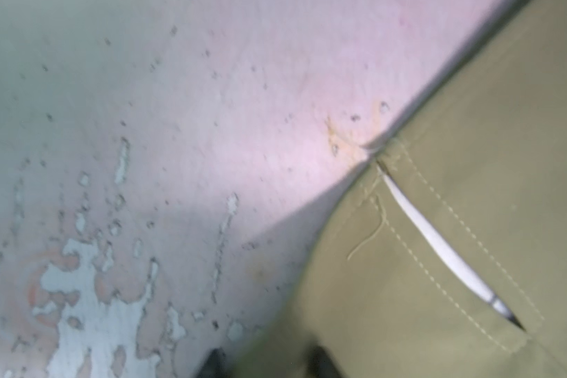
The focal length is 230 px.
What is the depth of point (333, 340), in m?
0.092
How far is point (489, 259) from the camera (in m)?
0.089
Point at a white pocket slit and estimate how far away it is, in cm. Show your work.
Position in the image: (448, 255)
Endpoints: (389, 190), (506, 318)
Size in pixels = √((506 - 389)² + (318 - 190)²) = 173 px
True size ≈ 6.5 cm
Distance from the camera = focal length × true size / size in pixels = 230 × 6.5 / 173 = 8.6 cm
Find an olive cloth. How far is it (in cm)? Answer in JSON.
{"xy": [448, 139], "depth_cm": 8.6}
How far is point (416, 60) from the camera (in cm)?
8.8
